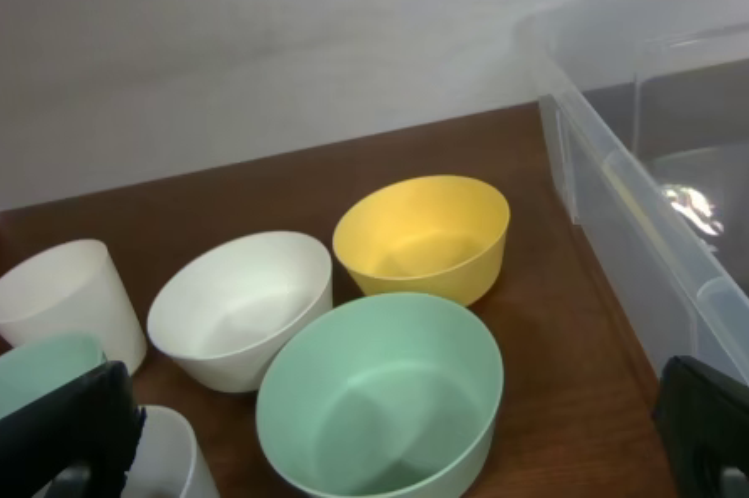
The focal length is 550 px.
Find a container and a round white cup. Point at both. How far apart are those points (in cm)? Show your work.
Container: at (739, 86), depth ≈ 43.3 cm
Round white cup: at (246, 295), depth ≈ 39.3 cm
Difference in the image plane ≈ 41.5 cm
Depth difference = 43.3 − 39.3 = 4.0 cm
Total distance = √(difference in the image plane² + depth difference²) = √(41.5² + 4.0²) = 41.7 cm
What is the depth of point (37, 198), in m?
0.679
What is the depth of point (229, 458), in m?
0.295
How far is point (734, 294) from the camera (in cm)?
15.3
